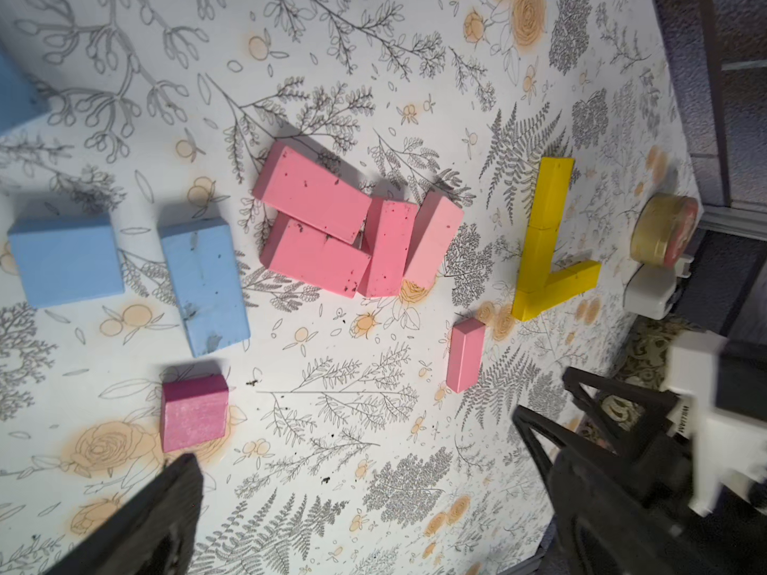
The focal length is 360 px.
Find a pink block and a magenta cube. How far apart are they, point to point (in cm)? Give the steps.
Pink block: pixel (298, 185), depth ≈ 17.9 cm
Magenta cube: pixel (195, 400), depth ≈ 18.2 cm
Difference in the image plane ≈ 11.5 cm
Depth difference = 18.2 - 17.9 = 0.3 cm
Total distance = sqrt(difference in the image plane^2 + depth difference^2) = sqrt(11.5^2 + 0.3^2) = 11.5 cm
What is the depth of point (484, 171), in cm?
27.9
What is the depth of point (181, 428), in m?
0.182
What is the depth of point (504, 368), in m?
0.400
